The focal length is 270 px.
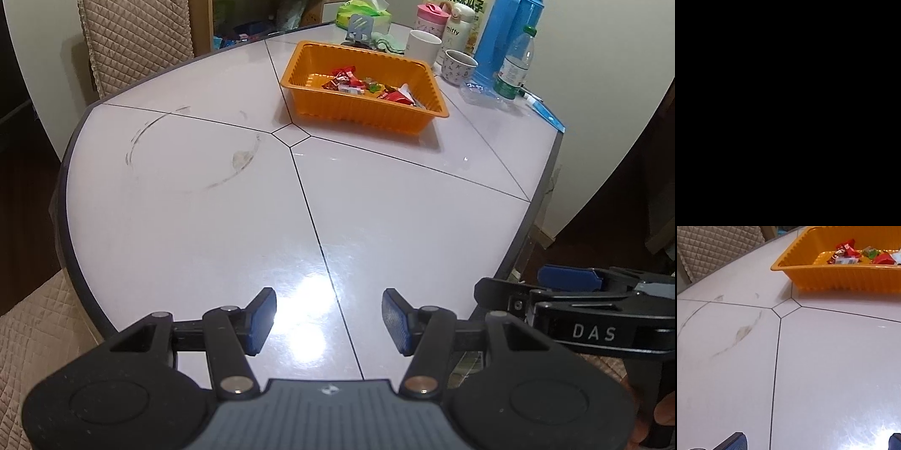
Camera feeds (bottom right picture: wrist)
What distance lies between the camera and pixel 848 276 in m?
0.46

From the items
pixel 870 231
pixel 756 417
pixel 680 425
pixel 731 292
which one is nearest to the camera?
pixel 756 417

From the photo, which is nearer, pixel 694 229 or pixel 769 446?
pixel 769 446

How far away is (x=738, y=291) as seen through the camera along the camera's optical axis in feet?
2.06

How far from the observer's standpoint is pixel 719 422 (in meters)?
0.37

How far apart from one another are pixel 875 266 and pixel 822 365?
0.18 m

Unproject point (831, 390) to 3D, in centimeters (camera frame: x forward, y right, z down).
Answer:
(34.9, 5.5, 6.9)

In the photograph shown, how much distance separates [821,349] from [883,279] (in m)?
0.17

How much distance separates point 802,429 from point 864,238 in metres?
0.45

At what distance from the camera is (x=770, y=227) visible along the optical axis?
1.22m

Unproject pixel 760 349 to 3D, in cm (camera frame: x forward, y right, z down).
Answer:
(45.3, -4.8, 1.9)

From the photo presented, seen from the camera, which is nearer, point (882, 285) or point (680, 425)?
point (680, 425)

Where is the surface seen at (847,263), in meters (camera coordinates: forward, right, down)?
(0.517, 0.113, -0.151)

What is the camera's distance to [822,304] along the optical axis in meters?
0.49

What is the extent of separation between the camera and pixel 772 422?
343mm

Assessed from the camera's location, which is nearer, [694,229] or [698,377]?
[698,377]

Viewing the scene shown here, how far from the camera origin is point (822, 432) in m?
0.31

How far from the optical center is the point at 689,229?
1188 mm

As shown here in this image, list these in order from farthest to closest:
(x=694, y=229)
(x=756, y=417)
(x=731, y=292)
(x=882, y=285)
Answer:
(x=694, y=229), (x=731, y=292), (x=882, y=285), (x=756, y=417)

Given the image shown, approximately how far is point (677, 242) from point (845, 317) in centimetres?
107.7

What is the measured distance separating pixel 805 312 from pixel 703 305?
0.29 meters

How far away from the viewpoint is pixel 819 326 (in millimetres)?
447

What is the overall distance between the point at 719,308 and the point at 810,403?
0.35 m
